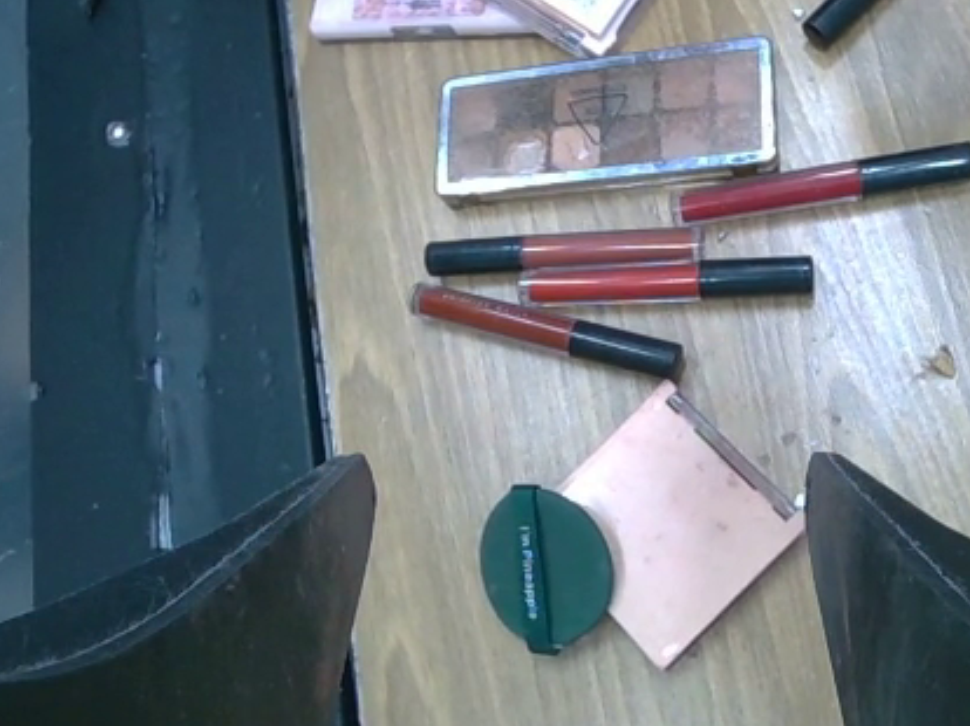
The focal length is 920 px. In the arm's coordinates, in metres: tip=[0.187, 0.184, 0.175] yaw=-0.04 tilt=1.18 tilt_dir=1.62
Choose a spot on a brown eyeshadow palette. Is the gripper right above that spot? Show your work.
Brown eyeshadow palette: at (671, 115)
Going straight down, the gripper lands at: (704, 556)
Offset right in the picture ≈ -0.006 m
Offset up in the picture ≈ 0.158 m
Picture right, in the arm's axes = (cos(yaw), sin(yaw)) = (cos(-0.04), sin(-0.04)) = (0.999, -0.040)
Picture up, in the arm's axes = (-sin(yaw), cos(yaw)) = (0.040, 0.999)
Move = offset right * picture right + offset up * picture up = -0.006 * (0.999, -0.040) + 0.158 * (0.040, 0.999) = (0.000, 0.158) m
Goal = tip + move = (0.187, 0.184) + (0.000, 0.158) = (0.187, 0.342) m
Length of the move = sqrt(0.000^2 + 0.158^2) = 0.158 m
Lined up (within 0.02 m)? 0.158 >= 0.02, so no
